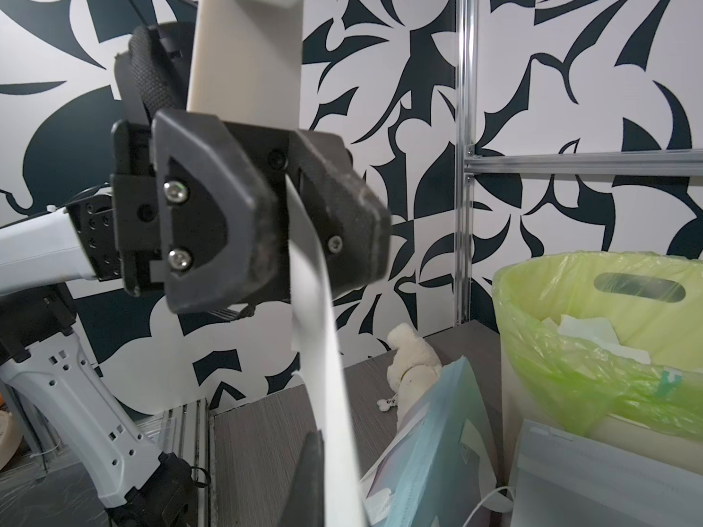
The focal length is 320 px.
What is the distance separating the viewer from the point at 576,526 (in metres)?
0.231

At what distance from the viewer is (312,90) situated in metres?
0.643

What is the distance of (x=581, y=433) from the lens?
0.941 ft

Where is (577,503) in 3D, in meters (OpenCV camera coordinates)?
(0.158, 0.158, 0.232)

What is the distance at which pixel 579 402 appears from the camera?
0.938 ft

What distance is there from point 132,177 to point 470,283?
895 millimetres

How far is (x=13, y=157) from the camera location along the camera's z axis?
1.598 feet

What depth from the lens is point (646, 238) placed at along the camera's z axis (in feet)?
1.752

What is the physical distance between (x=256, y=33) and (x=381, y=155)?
2.100 ft

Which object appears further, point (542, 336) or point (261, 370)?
point (261, 370)

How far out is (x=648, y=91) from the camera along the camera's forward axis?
490 millimetres

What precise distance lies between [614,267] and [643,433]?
0.848 ft

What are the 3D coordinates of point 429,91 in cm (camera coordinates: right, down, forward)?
(17.7, -36.9, 74.6)

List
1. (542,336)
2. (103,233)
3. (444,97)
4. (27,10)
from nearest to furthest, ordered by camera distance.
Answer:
1. (103,233)
2. (542,336)
3. (27,10)
4. (444,97)

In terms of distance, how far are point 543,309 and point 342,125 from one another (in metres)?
0.497

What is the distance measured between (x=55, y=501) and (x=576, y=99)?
1117 mm

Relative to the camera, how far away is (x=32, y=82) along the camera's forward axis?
475 mm

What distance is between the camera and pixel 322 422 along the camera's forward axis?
89 millimetres

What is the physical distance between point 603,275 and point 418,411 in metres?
0.329

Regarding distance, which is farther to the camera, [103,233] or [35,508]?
[35,508]

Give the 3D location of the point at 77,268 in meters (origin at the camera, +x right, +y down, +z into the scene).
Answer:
(-0.233, 0.004, 0.256)

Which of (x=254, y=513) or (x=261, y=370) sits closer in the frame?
(x=254, y=513)

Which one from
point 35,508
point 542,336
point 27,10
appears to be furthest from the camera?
point 35,508
